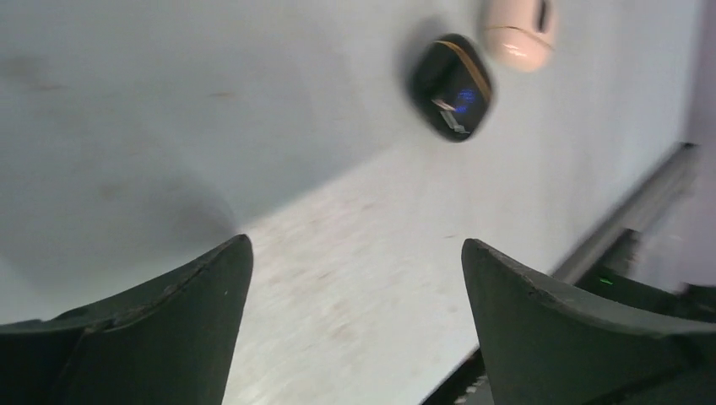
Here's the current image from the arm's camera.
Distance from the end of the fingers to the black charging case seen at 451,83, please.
About 97 millimeters.
